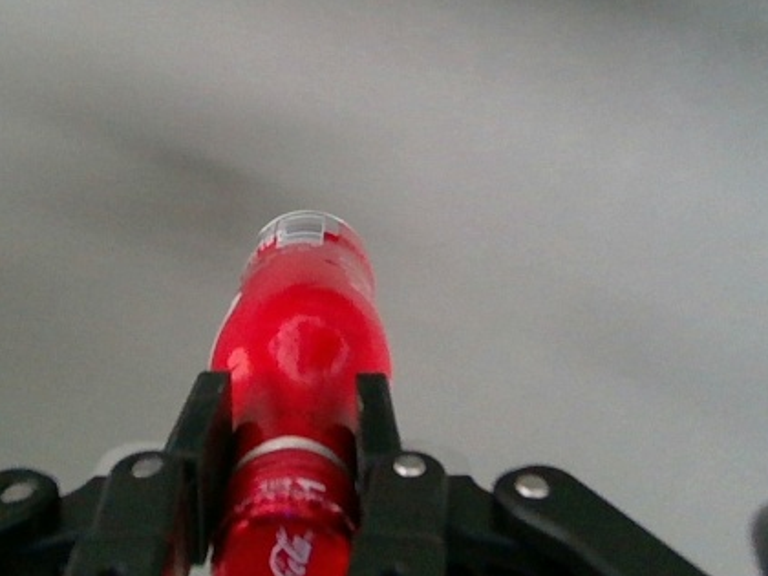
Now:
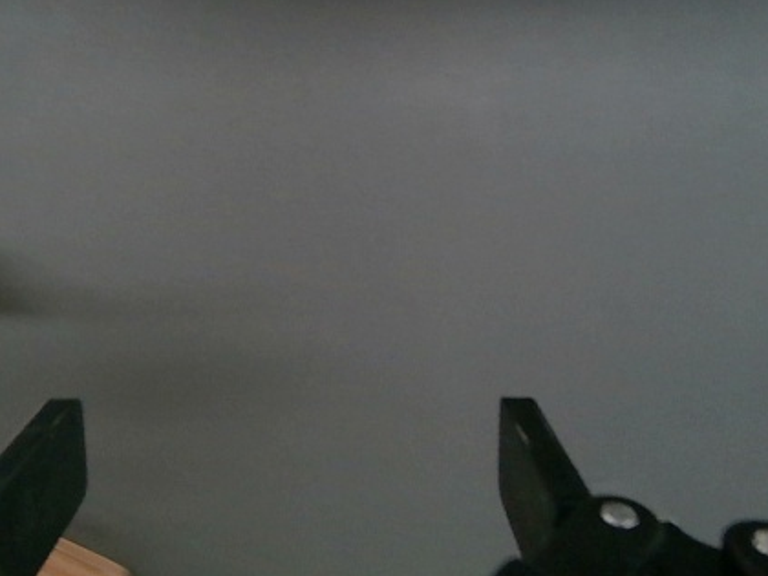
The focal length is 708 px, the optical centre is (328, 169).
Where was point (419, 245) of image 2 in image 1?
[193, 224]
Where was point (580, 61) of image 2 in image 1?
[443, 70]
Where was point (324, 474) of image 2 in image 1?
[27, 431]
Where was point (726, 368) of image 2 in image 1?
[496, 458]
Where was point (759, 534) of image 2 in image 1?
on the gripper
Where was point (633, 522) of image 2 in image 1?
on the gripper
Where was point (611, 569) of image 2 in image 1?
on the gripper
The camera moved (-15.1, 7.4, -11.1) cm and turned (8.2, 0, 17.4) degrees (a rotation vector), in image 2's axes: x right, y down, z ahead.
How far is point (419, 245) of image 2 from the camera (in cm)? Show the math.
Same point in image 1: (193, 224)
Lens distortion: small
Corrected for the turn = (193, 224) rotated by (-8.2, 0, -17.4) degrees = (228, 366)
Parallax in x = 228 - 419 = -191 px
Pixels from centre = 228 - 328 = -100 px
Depth = (focal length * move right - pixels from centre * move ahead) / parallax = (708 * (-15.1) - (-100) * (-11.1)) / (-191) = (-10690.8 - 1110) / (-191) = -11800.8 / (-191) = 61.8 cm
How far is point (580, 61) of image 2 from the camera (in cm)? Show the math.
Same point in image 1: (443, 70)
Lens distortion: small
Corrected for the turn = (443, 70) rotated by (-8.2, 0, -17.4) degrees = (422, 141)
Parallax in x = 422 - 580 = -158 px
Pixels from centre = 422 - 328 = 94 px
Depth = (focal length * move right - pixels from centre * move ahead) / parallax = (708 * (-15.1) - 94 * (-11.1)) / (-158) = (-10690.8 - (-1043.4)) / (-158) = -9647.4 / (-158) = 61.1 cm
